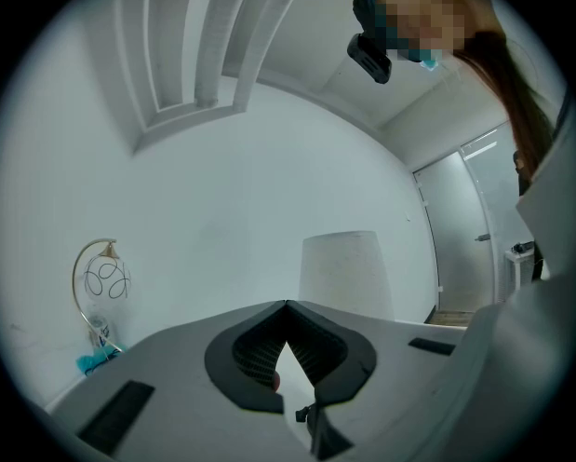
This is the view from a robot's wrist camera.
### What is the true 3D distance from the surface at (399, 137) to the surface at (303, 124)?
100.2 inches

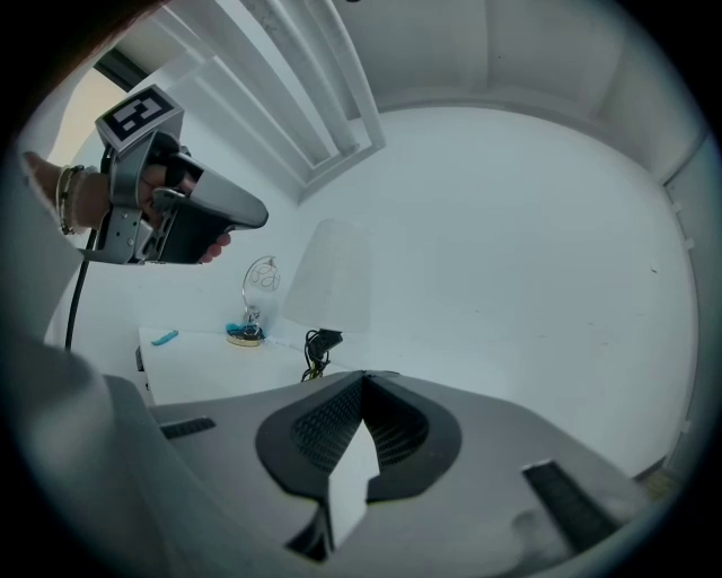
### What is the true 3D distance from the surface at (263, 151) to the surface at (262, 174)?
5.5 inches

